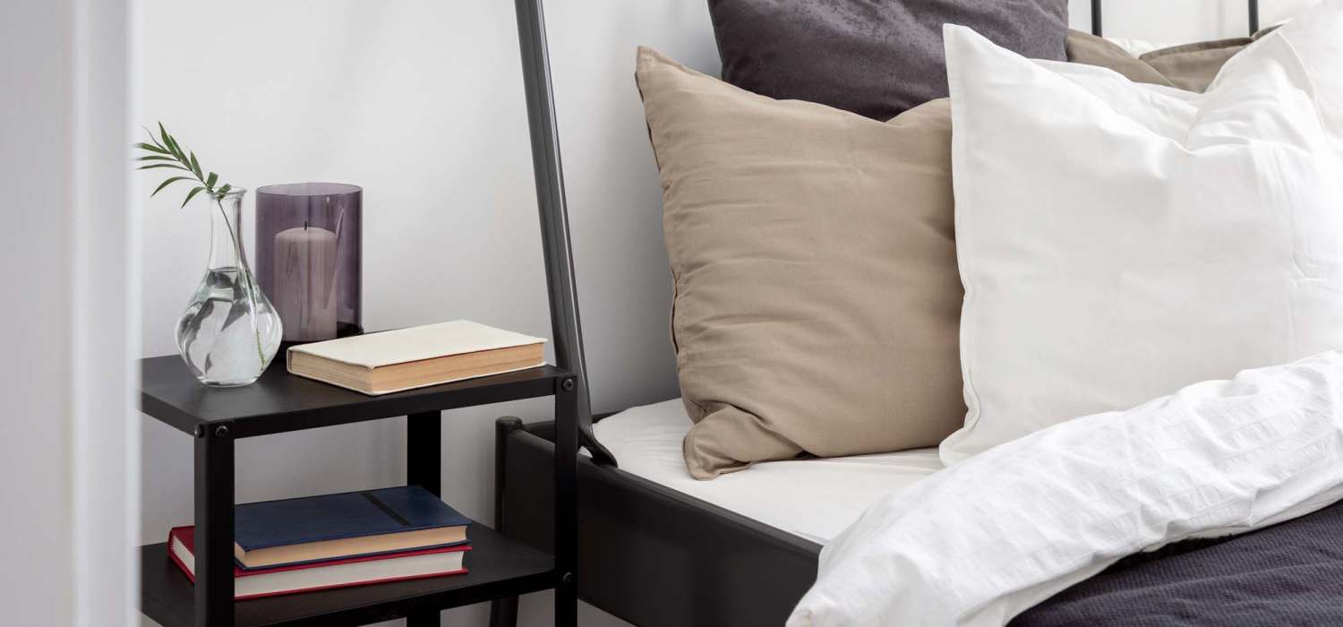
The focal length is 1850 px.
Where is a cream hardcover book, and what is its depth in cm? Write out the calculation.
Pixel: (416, 357)
Edges: (287, 365), (543, 347)
Apparent span = √((543 - 287)² + (365 - 347)²) = 257 px
Physical span ≈ 21.7 cm
Distance from the camera = focal length · physical span / apparent span = 1850 · 21.7 / 257 = 156.2 cm
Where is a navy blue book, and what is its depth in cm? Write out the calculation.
Pixel: (344, 527)
Edges: (234, 535), (467, 519)
Apparent span = √((467 - 234)² + (535 - 519)²) = 234 px
Physical span ≈ 20.0 cm
Distance from the camera = focal length · physical span / apparent span = 1850 · 20.0 / 234 = 158.1 cm
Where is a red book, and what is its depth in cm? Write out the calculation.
Pixel: (321, 570)
Edges: (179, 567), (464, 570)
Apparent span = √((464 - 179)² + (570 - 567)²) = 285 px
Physical span ≈ 23.8 cm
Distance from the camera = focal length · physical span / apparent span = 1850 · 23.8 / 285 = 154.5 cm
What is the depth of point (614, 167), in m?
2.040
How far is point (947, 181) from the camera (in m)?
1.807
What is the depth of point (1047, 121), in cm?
173.8
